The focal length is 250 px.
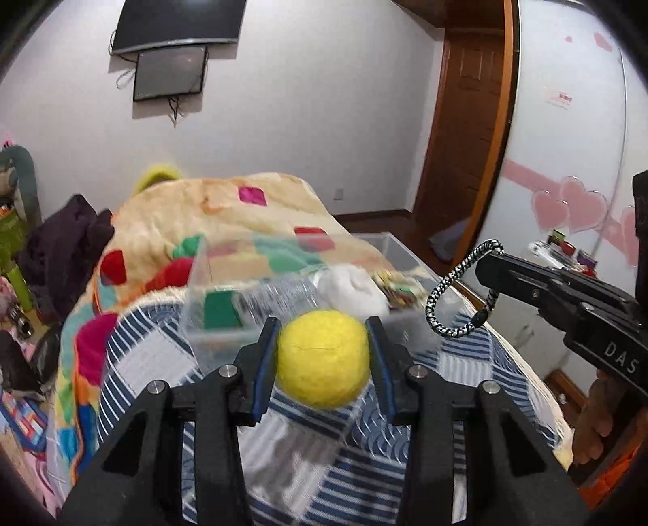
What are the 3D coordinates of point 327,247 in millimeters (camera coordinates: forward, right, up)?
(333, 3, 19)

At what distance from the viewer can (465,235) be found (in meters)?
1.229

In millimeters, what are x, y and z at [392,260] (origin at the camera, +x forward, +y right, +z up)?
(340, 95, 1)

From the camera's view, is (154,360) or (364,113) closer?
(154,360)

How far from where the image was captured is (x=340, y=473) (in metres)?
0.140

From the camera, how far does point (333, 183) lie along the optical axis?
1823 millimetres

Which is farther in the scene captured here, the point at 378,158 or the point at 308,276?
the point at 378,158

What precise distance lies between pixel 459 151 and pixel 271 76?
60.38 inches

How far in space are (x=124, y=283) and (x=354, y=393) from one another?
0.583 metres

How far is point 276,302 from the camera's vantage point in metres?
0.212

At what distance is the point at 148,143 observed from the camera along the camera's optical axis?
39.56 inches

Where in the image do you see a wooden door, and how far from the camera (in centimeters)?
(470, 134), 155.3 centimeters

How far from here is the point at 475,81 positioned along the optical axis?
1330mm

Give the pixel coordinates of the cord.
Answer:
[457,290]

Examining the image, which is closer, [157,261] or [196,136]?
[157,261]

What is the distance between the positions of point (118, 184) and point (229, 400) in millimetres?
1564

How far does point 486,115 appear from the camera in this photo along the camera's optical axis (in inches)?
53.86

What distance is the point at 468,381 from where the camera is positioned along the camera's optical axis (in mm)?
222

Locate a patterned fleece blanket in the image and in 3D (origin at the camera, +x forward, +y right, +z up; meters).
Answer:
[210, 218], at (0.596, -0.297, 0.112)

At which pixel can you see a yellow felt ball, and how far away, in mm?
(323, 358), 101 mm

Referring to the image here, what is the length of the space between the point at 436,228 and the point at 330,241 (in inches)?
80.73

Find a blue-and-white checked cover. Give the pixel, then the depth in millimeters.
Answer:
[282, 444], 155 millimeters

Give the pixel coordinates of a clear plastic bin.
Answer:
(227,283)
